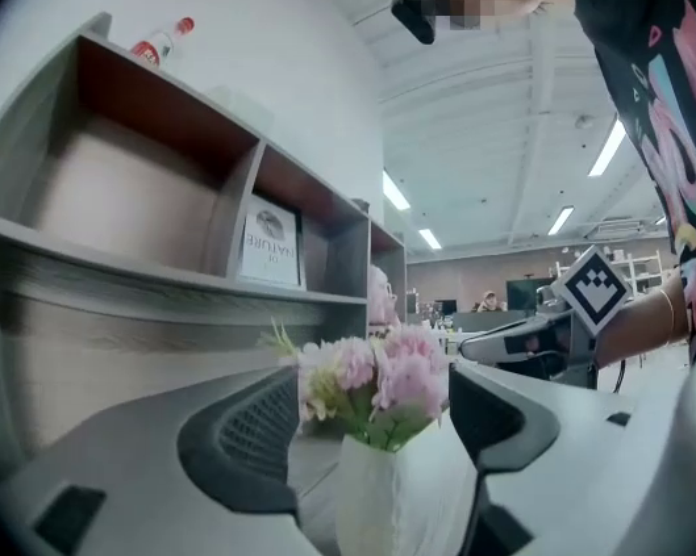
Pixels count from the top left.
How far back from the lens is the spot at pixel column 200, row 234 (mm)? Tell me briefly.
Estimated at 314 mm.
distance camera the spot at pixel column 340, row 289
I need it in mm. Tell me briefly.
About 530 mm.
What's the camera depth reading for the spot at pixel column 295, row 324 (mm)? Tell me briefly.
458 mm, roughly.
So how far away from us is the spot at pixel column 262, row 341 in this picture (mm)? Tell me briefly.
Somewhere near 393 mm.
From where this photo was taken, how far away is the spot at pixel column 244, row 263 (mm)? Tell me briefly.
The depth is 333 mm.
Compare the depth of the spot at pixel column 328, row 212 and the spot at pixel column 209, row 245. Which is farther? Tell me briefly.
the spot at pixel column 328, row 212
